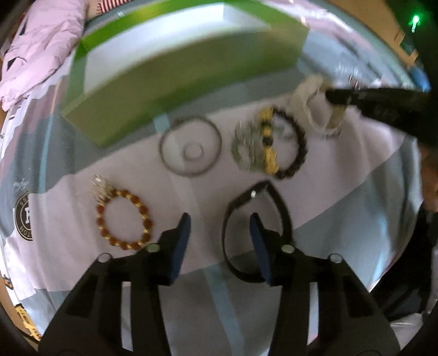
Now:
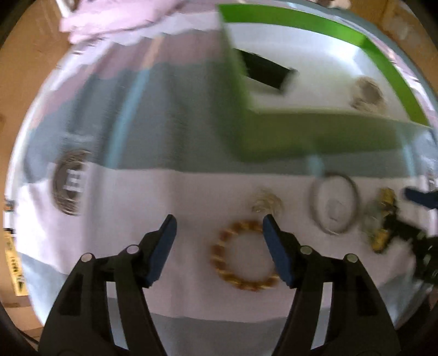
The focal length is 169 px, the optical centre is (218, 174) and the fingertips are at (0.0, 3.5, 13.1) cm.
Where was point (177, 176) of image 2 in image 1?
[72, 178]
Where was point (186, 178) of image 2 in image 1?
[76, 177]
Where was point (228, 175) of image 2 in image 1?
[97, 162]
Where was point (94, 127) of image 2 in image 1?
[29, 170]
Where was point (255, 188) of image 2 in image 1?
[115, 163]
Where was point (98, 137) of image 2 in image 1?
[32, 175]
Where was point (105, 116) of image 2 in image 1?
[33, 159]
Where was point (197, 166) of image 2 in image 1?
[80, 165]
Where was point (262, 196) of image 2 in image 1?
[120, 167]
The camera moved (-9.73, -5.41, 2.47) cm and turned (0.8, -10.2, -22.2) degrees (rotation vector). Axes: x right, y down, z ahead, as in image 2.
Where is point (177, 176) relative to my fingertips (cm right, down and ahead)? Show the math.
In image 1: (72, 178)
Lens distortion: too large to triangulate
Depth by eye: about 14.3 cm
Right of the camera = (x - centre x) * depth / focal length = (177 - 218) * 14.3 / 169 = -3.5 cm
Down from the camera = (y - centre y) * depth / focal length = (176 - 174) * 14.3 / 169 = 0.2 cm
Offset = (right, down, depth) - fingertips = (-3.5, 0.2, 14.3) - (0.0, 3.5, 13.1) = (-3.5, -3.3, 1.2) cm
Between the fingers? no
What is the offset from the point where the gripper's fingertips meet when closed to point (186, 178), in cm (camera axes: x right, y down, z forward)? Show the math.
In image 1: (76, 177)
Lens distortion: too large to triangulate
Depth by eye: about 14.3 cm
Right of the camera = (x - centre x) * depth / focal length = (186 - 218) * 14.3 / 169 = -2.7 cm
Down from the camera = (y - centre y) * depth / focal length = (178 - 174) * 14.3 / 169 = 0.3 cm
Offset = (right, down, depth) - fingertips = (-2.7, 0.3, 14.3) - (0.0, 3.5, 13.1) = (-2.7, -3.2, 1.2) cm
Between the fingers? no
